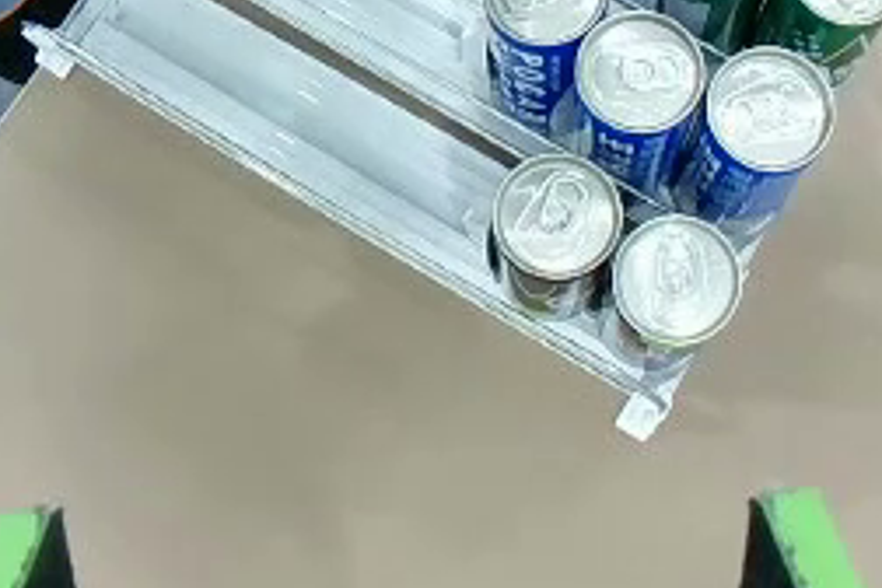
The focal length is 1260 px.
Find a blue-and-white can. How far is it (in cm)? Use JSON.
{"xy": [768, 113], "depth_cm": 48.3}
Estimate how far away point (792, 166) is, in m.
0.48
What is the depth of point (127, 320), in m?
0.63
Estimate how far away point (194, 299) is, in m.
0.63
